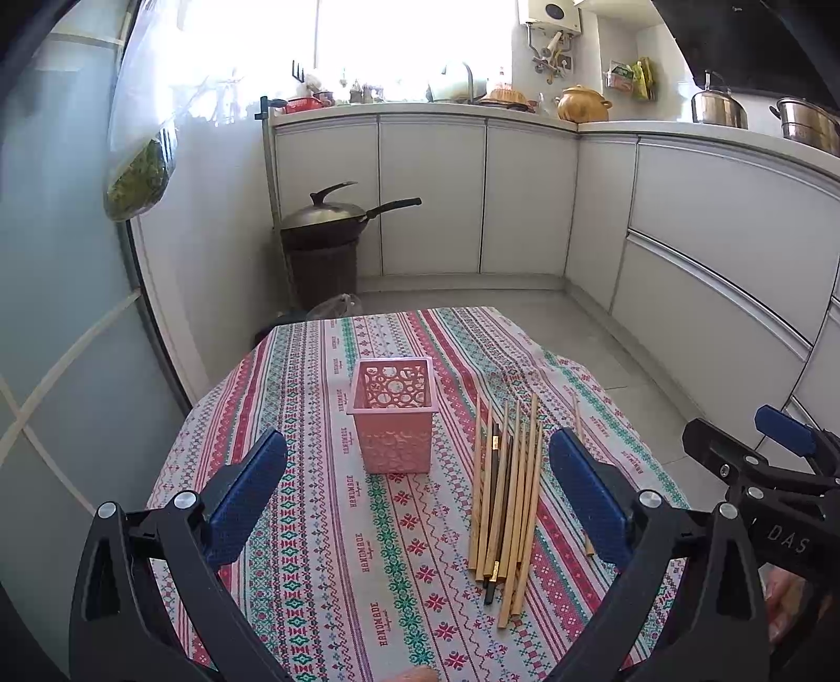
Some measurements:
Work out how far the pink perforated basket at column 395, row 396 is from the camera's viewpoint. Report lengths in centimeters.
Maybe 34.1 cm.
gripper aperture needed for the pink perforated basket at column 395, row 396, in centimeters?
About 6.8 cm across.
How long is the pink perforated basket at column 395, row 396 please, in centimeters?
Around 11.9 cm, longest side.
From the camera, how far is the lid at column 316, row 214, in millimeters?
Around 896 mm.
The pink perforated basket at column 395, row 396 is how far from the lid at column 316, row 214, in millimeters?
Approximately 770 mm.
